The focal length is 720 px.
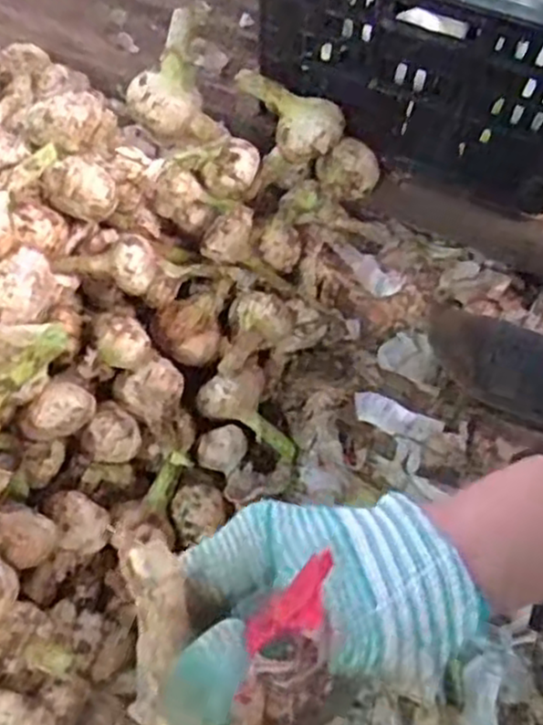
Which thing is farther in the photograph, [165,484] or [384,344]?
[384,344]

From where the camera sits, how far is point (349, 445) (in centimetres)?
69.7

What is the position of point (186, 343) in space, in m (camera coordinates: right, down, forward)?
(-0.077, -0.019, 0.663)

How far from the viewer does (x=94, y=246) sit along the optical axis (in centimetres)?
61.8

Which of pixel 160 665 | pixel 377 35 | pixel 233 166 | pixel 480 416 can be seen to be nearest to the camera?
pixel 160 665

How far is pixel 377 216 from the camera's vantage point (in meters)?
0.777

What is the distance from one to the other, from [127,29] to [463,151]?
41.7 centimetres

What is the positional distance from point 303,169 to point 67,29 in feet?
1.127

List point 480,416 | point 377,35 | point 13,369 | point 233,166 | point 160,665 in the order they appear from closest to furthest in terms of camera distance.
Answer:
point 160,665
point 13,369
point 377,35
point 233,166
point 480,416

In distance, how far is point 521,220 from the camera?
698mm

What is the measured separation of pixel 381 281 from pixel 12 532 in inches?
17.12

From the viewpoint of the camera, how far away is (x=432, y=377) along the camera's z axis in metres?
0.735

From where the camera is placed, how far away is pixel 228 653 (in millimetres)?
245

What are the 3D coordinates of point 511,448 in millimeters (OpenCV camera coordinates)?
(228, 79, 707)

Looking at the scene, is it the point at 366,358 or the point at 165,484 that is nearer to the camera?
the point at 165,484

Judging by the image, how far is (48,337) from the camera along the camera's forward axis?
487 mm

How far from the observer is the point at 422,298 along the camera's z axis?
77.2 cm

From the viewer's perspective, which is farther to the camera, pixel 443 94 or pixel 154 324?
pixel 154 324

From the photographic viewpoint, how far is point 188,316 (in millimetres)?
682

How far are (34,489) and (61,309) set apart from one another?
144mm

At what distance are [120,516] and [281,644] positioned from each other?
389mm

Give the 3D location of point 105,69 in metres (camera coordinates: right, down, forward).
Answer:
(-0.185, -0.324, 0.764)

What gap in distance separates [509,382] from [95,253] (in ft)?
1.310
